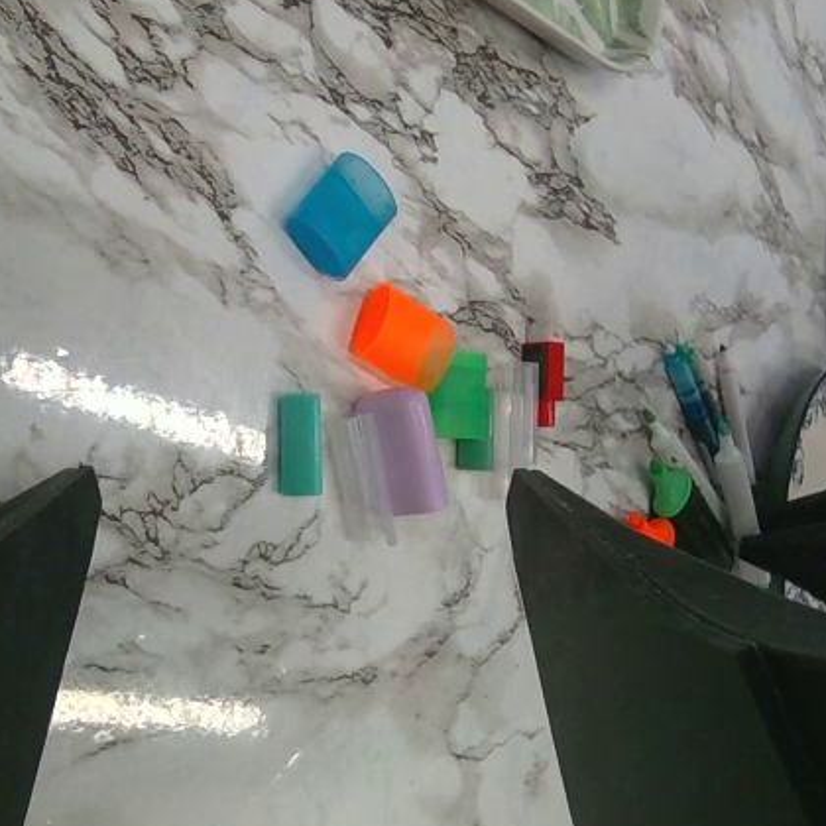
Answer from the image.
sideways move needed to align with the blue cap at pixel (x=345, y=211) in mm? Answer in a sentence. For the fingers to line up with the blue cap at pixel (x=345, y=211), the hand should shift 9 mm to the right.
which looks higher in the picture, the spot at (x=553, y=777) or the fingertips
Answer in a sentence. In the picture, the fingertips appear higher than the spot at (x=553, y=777).
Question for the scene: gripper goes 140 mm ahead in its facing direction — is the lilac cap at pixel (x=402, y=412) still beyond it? No.
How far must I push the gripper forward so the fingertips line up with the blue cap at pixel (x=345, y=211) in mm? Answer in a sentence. The blue cap at pixel (x=345, y=211) lies ahead of the gripper tips, along the gripper axis, by 108 mm.
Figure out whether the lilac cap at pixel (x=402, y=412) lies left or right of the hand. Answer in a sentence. Relative to my fingers, the lilac cap at pixel (x=402, y=412) is on my right.
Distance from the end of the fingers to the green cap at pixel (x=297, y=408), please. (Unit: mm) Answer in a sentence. The Euclidean distance from the gripper fingertips to the green cap at pixel (x=297, y=408) is 81 mm.
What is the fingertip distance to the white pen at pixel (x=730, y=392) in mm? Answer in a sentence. The gap between the jaw tips and the white pen at pixel (x=730, y=392) is about 342 mm.
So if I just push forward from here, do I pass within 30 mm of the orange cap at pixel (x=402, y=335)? No.
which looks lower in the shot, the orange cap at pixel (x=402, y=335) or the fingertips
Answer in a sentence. In the shot, the fingertips appear lower than the orange cap at pixel (x=402, y=335).
